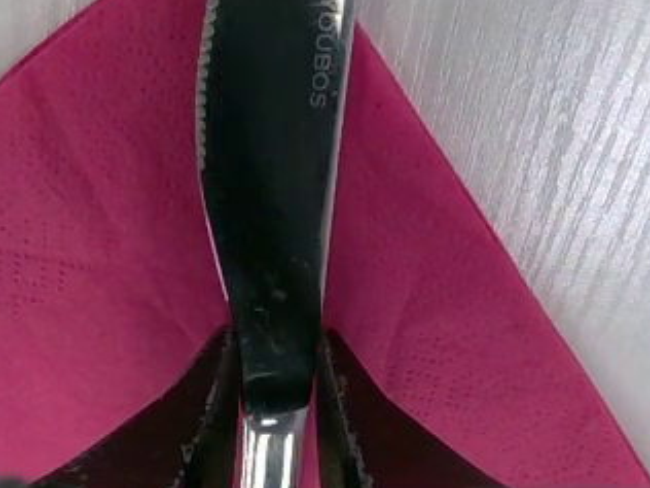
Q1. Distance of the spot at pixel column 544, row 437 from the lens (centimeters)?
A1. approximately 15.5 cm

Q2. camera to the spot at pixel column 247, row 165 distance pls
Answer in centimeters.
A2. approximately 12.1 cm

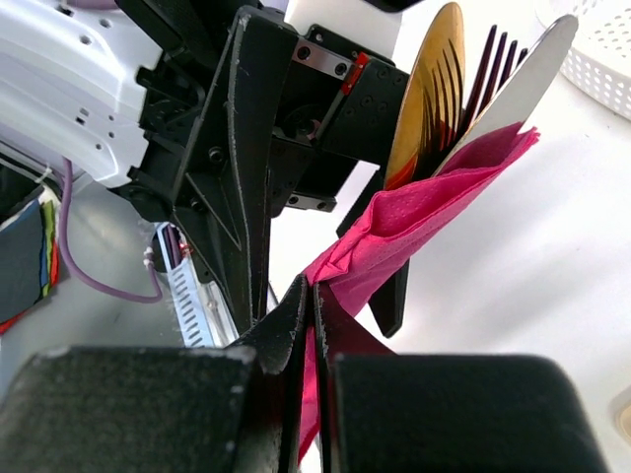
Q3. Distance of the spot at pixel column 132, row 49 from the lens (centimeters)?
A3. approximately 26.1 cm

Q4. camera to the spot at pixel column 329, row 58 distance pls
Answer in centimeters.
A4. approximately 16.7 cm

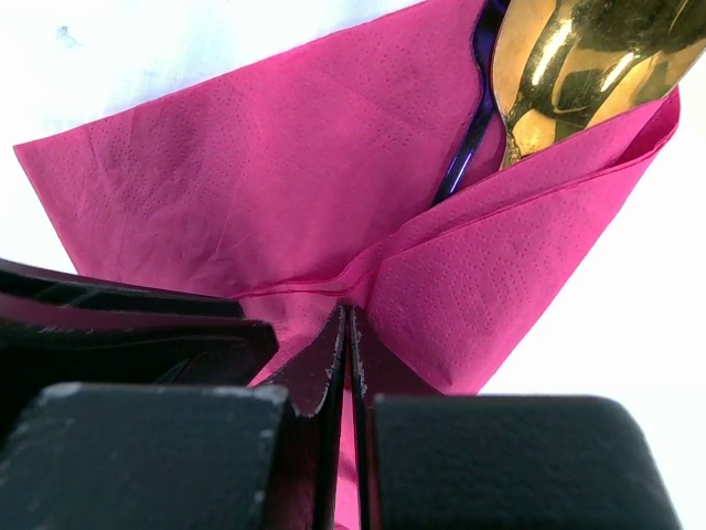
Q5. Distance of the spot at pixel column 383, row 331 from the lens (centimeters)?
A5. approximately 13.8 cm

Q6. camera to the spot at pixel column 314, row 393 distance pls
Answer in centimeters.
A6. approximately 7.6 cm

